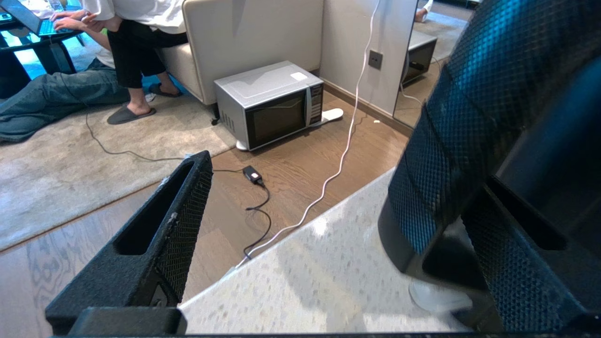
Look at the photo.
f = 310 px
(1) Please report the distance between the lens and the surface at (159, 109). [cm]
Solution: 194.1 centimetres
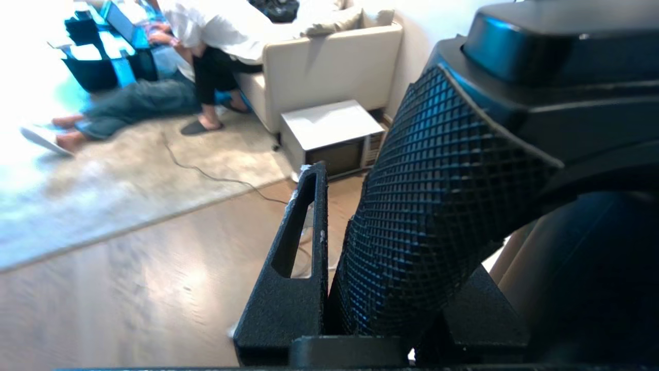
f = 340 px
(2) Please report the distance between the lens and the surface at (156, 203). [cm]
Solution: 178.0 centimetres
